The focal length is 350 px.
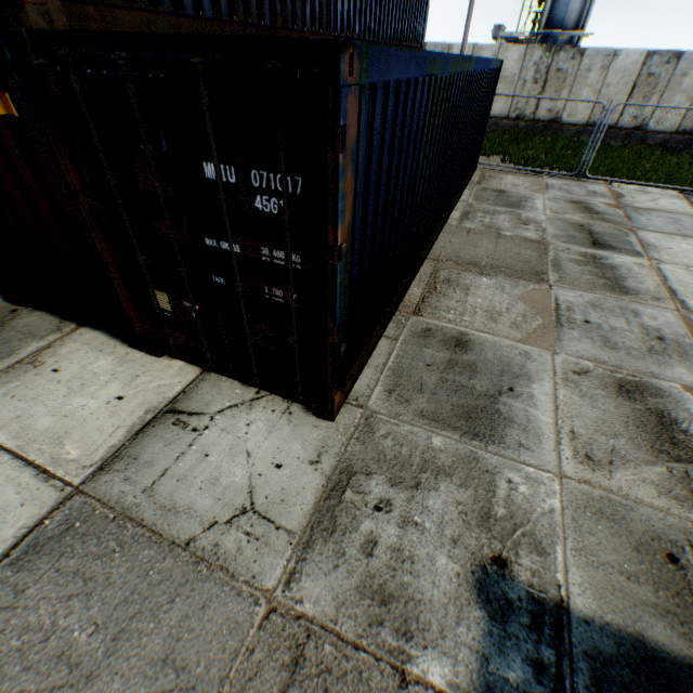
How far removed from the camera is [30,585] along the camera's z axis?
246cm

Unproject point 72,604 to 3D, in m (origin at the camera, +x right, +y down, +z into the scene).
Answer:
(-1.89, 1.78, 2.38)

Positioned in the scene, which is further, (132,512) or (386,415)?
(386,415)

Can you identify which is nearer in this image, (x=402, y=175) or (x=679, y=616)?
(x=679, y=616)

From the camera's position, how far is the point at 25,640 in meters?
2.23

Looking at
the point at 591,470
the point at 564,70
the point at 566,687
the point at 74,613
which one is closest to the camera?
the point at 566,687

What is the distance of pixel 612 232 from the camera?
8.15 m

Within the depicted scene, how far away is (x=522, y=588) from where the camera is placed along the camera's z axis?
2.55 metres

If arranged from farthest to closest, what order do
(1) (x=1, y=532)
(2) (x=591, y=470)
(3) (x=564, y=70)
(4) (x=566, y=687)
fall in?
(3) (x=564, y=70) → (2) (x=591, y=470) → (1) (x=1, y=532) → (4) (x=566, y=687)

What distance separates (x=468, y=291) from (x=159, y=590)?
5435mm

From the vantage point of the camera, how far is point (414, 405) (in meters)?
3.86

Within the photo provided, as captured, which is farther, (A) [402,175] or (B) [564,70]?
(B) [564,70]

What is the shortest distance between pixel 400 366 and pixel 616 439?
2.37 meters

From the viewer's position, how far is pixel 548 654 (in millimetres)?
2270

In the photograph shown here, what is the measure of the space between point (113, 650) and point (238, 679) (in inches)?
33.0

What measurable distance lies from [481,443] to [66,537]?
12.1ft

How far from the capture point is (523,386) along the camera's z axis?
415cm

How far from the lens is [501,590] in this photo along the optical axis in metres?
2.54

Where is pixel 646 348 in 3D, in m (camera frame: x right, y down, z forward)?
(4.17, 0.02, 4.80)

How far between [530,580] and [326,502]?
164 centimetres

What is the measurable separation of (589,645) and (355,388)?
9.01ft

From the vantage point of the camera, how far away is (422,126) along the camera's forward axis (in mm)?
3934

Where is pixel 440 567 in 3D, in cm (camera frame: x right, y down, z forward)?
(71, 168, 263)
